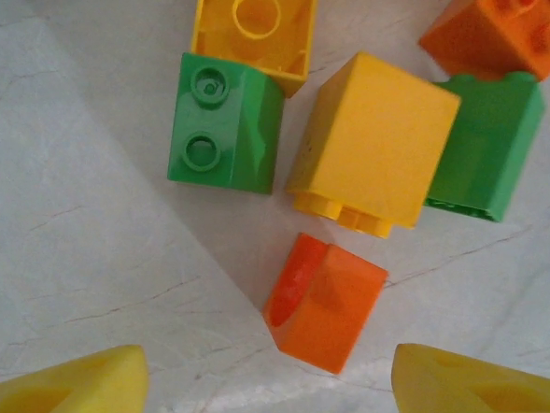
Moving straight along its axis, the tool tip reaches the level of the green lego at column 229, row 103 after 0.03 m.
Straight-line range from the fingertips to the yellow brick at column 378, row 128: 0.07 m.
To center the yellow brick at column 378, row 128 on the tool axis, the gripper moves 0.03 m to the right and 0.05 m up.
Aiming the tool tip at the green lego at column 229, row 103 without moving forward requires 0.01 m to the left and 0.06 m up.
